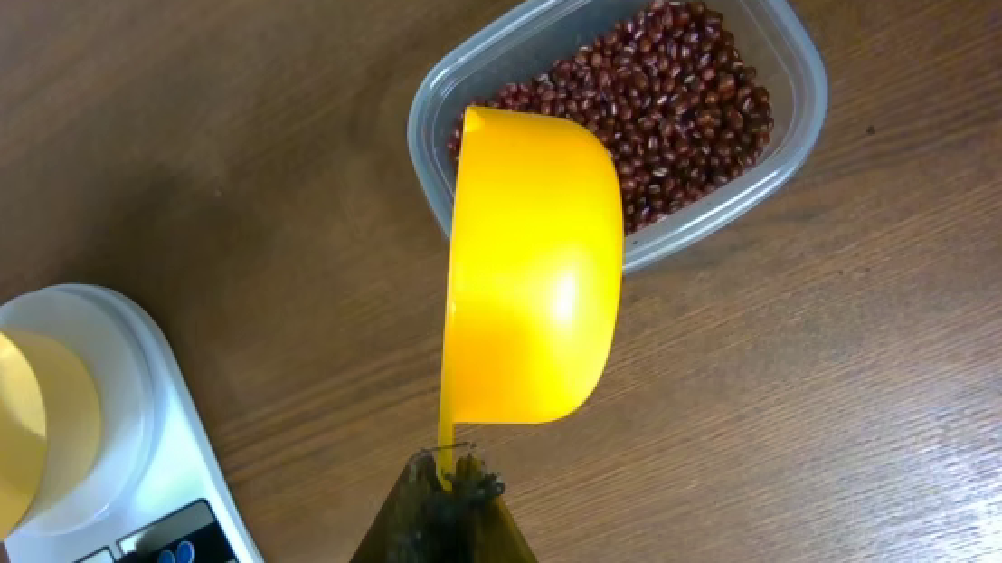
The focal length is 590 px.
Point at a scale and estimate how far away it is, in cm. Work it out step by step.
Pixel: (149, 507)
Edges: (112, 291), (135, 553)
Size in the image = √((135 − 112)² + (553 − 291)²) = 263 px
Actual size ≈ 15.5 cm
Distance from the camera = focal length × actual size / size in the image = 590 × 15.5 / 263 = 34.8 cm
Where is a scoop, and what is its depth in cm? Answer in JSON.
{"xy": [538, 225], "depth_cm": 9.7}
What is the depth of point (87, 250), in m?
0.392
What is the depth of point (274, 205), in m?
0.360
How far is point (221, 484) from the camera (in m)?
0.337
